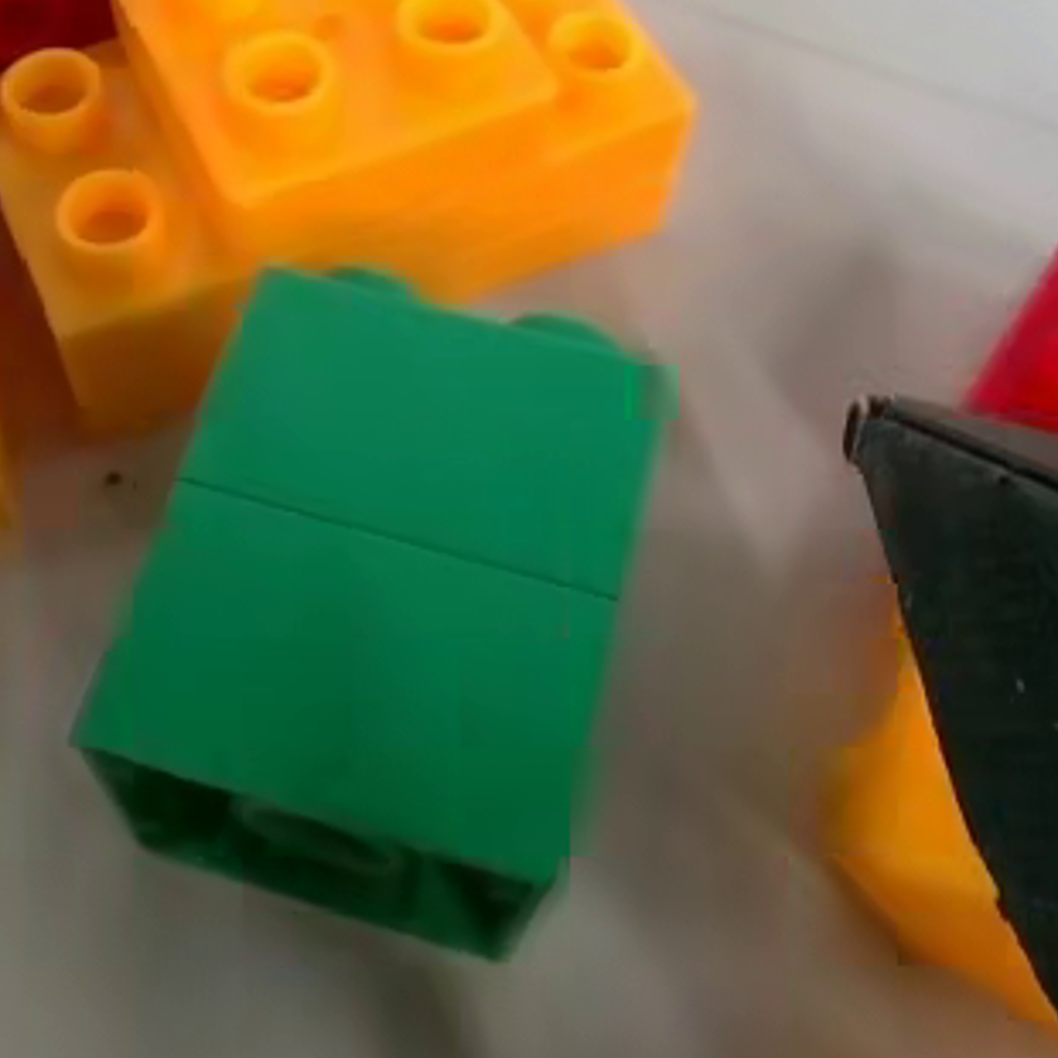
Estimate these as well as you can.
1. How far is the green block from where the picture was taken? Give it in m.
0.097m
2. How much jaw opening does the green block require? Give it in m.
0.034m
